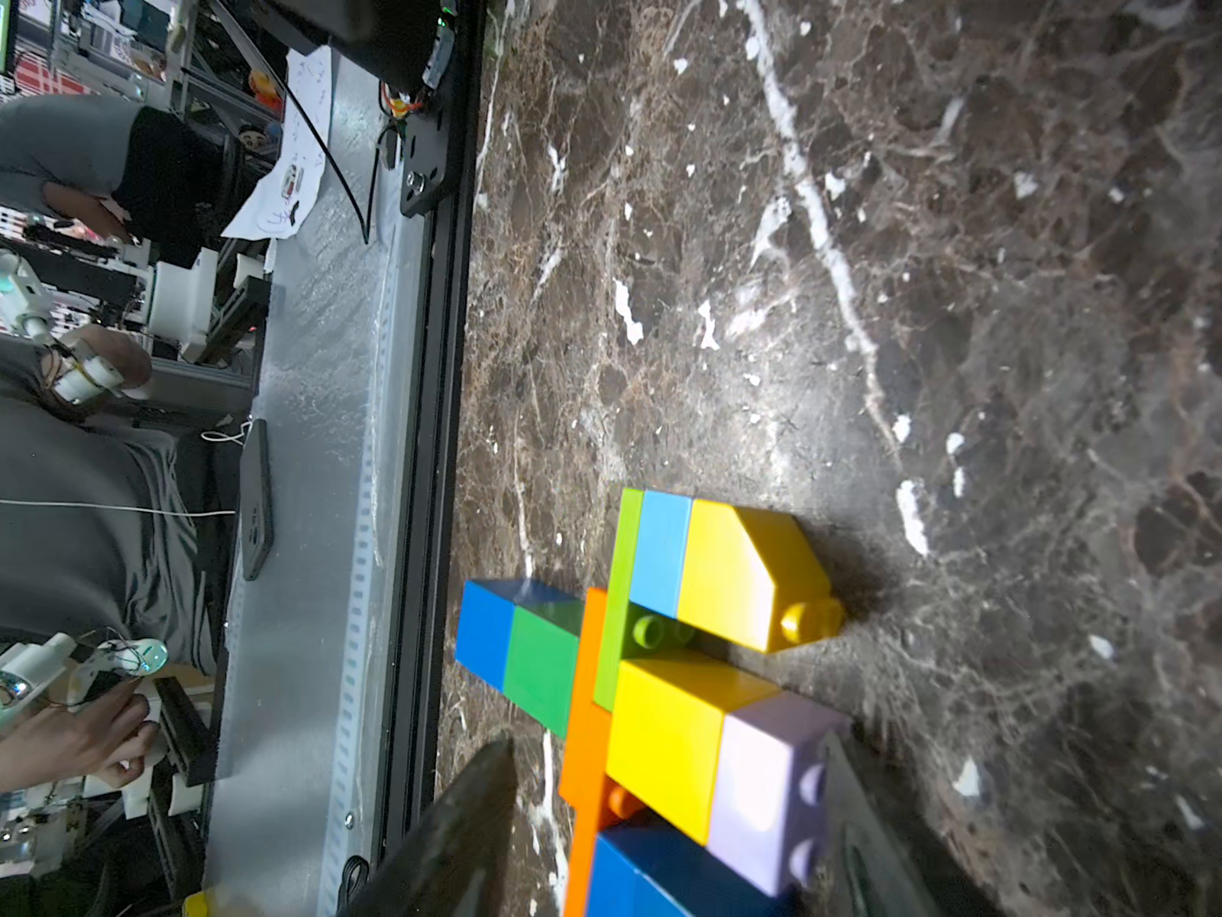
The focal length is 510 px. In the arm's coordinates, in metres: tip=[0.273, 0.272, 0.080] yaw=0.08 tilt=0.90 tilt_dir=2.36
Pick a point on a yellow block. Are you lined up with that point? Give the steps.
Yellow block: at (671, 675)
Going straight down, the gripper lands at: (761, 720)
Offset right in the picture: about -0.029 m
Offset up in the picture: about 0.005 m
Picture right, in the arm's axes = (cos(yaw), sin(yaw)) = (cos(0.08), sin(0.08)) = (0.997, 0.080)
Picture up, in the arm's axes = (-sin(yaw), cos(yaw)) = (-0.080, 0.997)
Move = offset right * picture right + offset up * picture up = -0.029 * (0.997, 0.080) + 0.005 * (-0.080, 0.997) = (-0.029, 0.003) m
New position = tip + move = (0.273, 0.272) + (-0.029, 0.003) = (0.244, 0.275) m
Length of the move = sqrt((-0.029)^2 + 0.003^2) = 0.029 m
Lined up (within 0.02 m)? 0.029 >= 0.02, so no
